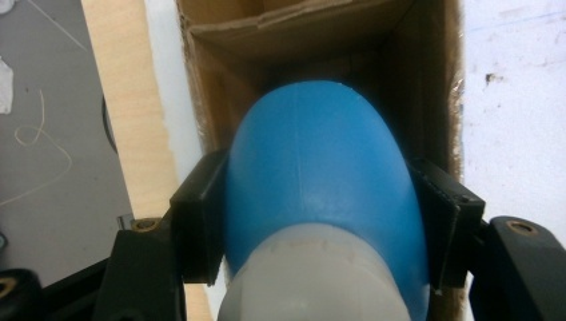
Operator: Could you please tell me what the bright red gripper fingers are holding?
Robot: The fingers are actually black; they're holding a plastic container.
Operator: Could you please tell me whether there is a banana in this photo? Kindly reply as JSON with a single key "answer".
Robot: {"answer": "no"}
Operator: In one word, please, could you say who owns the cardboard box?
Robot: Unknown
Operator: Where along the depth axis is the surface at (279,110), counting from the camera? Measure in millimeters. Answer in a sentence.
Robot: The distance between the camera and the surface at (279,110) comes out to 88 millimeters.
Operator: If I'm looking through this camera, how far away is the surface at (103,183)? Measure in millimeters. Answer in a sentence.
Robot: Relative to the camera, the surface at (103,183) sits at a depth of 1127 millimeters.
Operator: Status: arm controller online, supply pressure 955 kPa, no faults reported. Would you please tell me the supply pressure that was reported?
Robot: The reported supply pressure is 955 kPa.
Operator: Checking: how far is the surface at (238,191) from my camera right now? Measure in millimeters. Answer in a sentence.
Robot: The z-distance from the camera to the surface at (238,191) is 82 millimeters.
Operator: Estimate depth: the box at pixel (294,34). Measure in millimeters. Answer in a sentence.
Robot: Looking through the camera, the box at pixel (294,34) is about 133 millimeters away.
